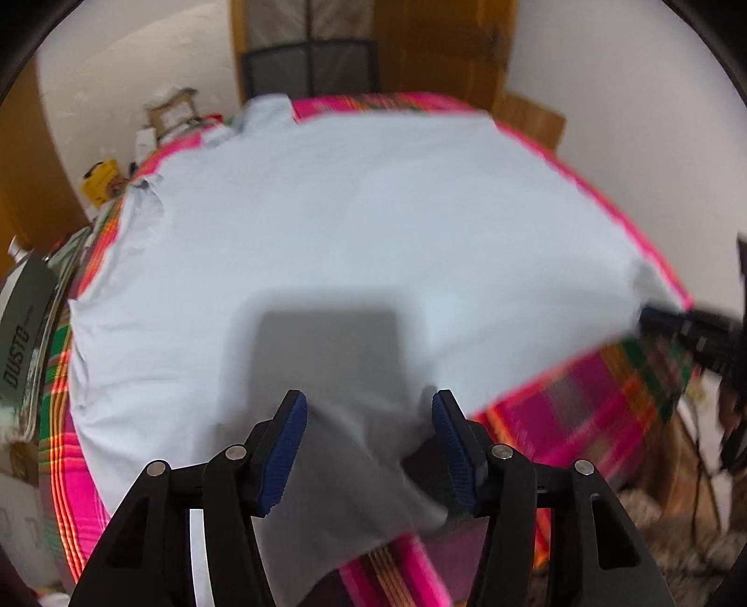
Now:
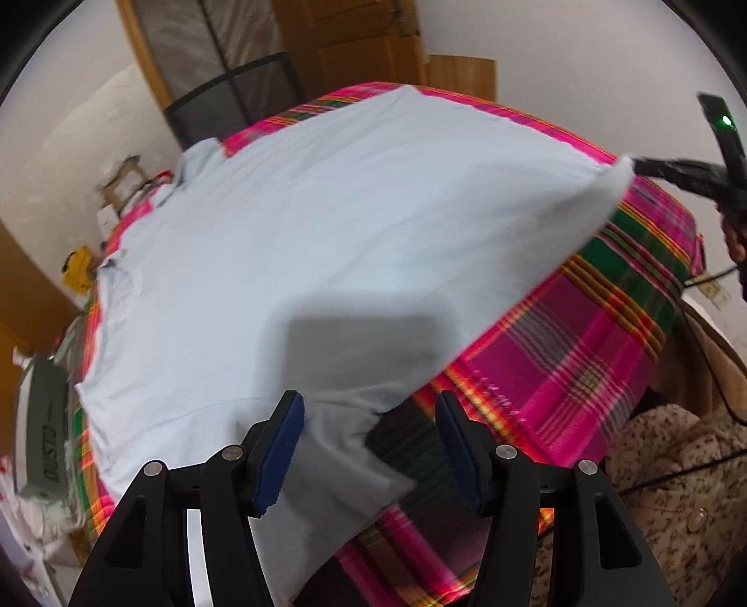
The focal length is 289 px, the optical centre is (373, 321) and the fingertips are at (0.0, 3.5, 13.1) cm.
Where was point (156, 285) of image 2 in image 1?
[185, 225]
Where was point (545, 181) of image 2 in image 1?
[596, 259]
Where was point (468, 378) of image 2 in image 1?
[503, 420]
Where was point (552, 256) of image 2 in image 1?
[591, 332]
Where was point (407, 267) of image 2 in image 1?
[452, 302]
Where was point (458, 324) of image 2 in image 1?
[498, 371]
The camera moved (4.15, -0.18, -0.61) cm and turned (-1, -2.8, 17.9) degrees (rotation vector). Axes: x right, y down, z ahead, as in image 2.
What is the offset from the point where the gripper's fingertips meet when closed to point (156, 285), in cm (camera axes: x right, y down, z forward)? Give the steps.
In image 1: (185, 225)
Lens distortion: too large to triangulate
Depth by eye ~ 23.6 cm
Right of the camera ~ -22.5 cm
Down from the camera ~ -3.7 cm
Offset = (right, down, depth) - fingertips = (-22.5, -3.7, 23.6) - (0.0, 3.5, 13.1) = (-22.5, -7.2, 10.5) cm
Between the fingers? no
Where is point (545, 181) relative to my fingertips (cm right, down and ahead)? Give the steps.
In image 1: (596, 259)
Lens distortion: too large to triangulate
Depth by eye ~ 21.8 cm
Right of the camera ~ 16.6 cm
Down from the camera ~ -13.5 cm
Offset = (right, down, depth) - fingertips = (16.6, -13.5, 21.8) - (0.0, 3.5, 13.1) = (16.6, -17.0, 8.7) cm
Between the fingers? no
